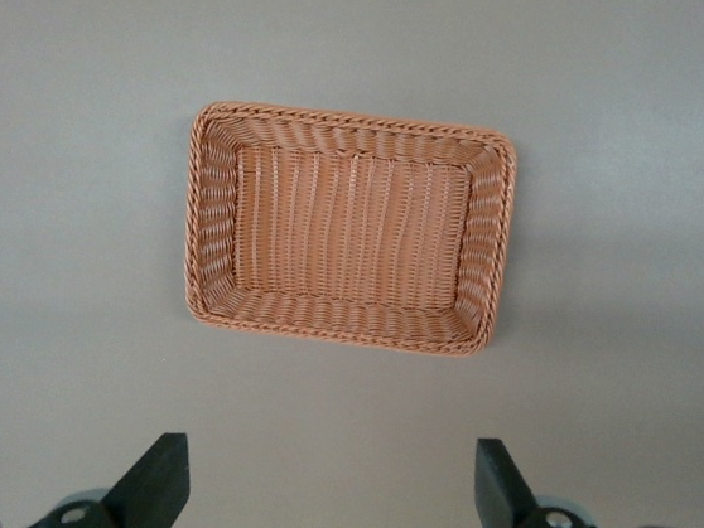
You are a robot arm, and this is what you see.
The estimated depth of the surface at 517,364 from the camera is 60 centimetres.
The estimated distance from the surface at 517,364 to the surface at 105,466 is 56 centimetres.
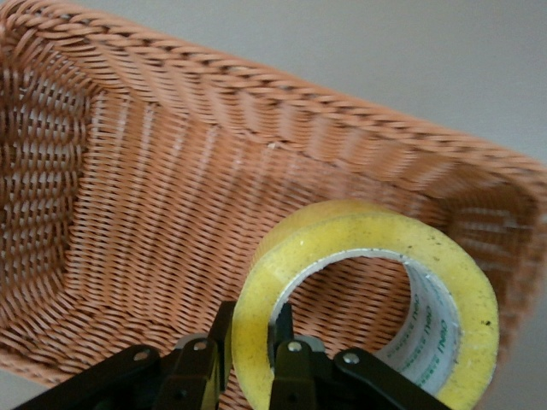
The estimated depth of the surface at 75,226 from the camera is 27 centimetres.
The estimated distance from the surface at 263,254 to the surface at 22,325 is 23 centimetres.
